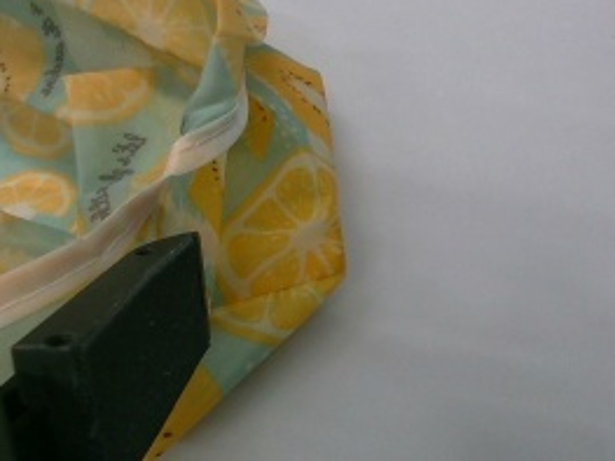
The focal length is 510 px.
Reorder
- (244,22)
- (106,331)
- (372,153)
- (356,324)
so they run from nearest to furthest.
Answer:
(106,331), (244,22), (356,324), (372,153)

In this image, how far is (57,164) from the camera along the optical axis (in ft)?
0.662

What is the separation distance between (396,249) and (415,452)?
6.4cm

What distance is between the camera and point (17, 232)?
0.130m

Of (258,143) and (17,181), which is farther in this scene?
(17,181)

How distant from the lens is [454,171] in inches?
7.35

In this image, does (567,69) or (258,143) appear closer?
(258,143)

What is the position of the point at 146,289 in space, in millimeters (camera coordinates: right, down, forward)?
(-22, 8, 75)

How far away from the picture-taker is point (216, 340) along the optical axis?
137mm

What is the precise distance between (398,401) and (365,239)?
55 mm

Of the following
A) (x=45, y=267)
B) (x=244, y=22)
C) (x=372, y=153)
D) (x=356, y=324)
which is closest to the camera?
(x=45, y=267)

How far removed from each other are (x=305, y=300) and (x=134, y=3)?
0.321ft

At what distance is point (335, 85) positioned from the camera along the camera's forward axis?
0.221 metres

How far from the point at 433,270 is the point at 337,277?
0.040 metres

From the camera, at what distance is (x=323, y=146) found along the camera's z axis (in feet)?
0.496

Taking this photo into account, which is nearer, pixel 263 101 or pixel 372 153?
pixel 263 101

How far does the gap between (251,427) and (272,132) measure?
0.082 meters

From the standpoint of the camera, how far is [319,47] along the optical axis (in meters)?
0.237

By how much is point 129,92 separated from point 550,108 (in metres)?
0.161

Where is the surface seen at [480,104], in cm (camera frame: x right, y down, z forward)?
(7.3, -5.4, 20.7)

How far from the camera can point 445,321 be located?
15.3 cm

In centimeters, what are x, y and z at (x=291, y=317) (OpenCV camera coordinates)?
(-0.4, 2.3, 13.8)

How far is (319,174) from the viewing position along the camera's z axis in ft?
0.468
